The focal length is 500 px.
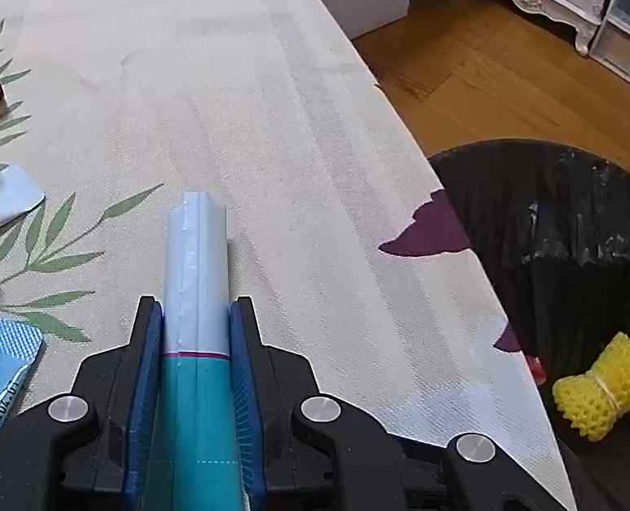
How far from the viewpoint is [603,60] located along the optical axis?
1.478m

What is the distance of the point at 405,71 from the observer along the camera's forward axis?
4.134ft

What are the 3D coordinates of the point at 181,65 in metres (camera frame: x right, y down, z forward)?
(-0.053, -0.078, 0.192)

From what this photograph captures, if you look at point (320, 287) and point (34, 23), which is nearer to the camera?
point (320, 287)

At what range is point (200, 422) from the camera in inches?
4.16

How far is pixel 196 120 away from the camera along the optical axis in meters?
0.175

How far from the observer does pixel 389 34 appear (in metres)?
1.348

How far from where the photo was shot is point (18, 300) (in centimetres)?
12.7

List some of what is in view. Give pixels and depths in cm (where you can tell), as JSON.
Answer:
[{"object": "black bag", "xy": [605, 251], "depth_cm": 30.3}, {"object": "yellow foam net", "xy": [605, 386]}, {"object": "folded teal-and-white packet", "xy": [196, 439], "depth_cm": 10.4}]

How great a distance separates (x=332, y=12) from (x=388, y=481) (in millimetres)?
1252

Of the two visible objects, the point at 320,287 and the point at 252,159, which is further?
the point at 252,159

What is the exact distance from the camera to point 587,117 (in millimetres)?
1293

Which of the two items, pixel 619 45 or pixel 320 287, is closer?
pixel 320 287

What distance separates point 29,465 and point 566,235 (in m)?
0.329

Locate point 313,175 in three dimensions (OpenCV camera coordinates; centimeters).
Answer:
(0.0, -2.6, 16.7)

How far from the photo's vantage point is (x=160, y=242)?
145 mm

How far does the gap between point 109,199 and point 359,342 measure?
8.9 centimetres
